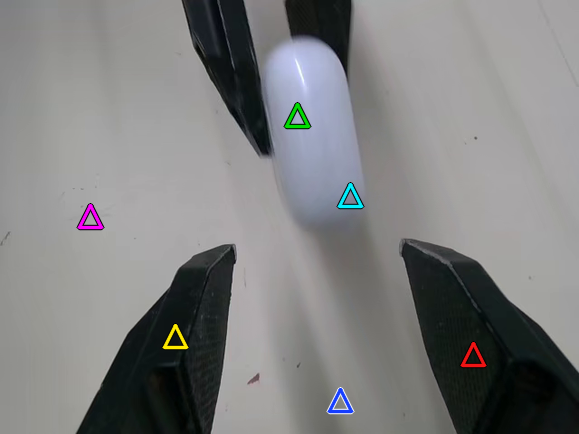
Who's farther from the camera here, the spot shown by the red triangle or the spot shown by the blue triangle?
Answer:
the spot shown by the blue triangle
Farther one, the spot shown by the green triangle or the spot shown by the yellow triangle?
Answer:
the spot shown by the green triangle
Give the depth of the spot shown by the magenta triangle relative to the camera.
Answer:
about 7.2 inches
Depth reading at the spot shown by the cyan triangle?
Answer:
about 3.5 inches
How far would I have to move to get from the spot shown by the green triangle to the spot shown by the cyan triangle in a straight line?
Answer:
about 1.0 inches
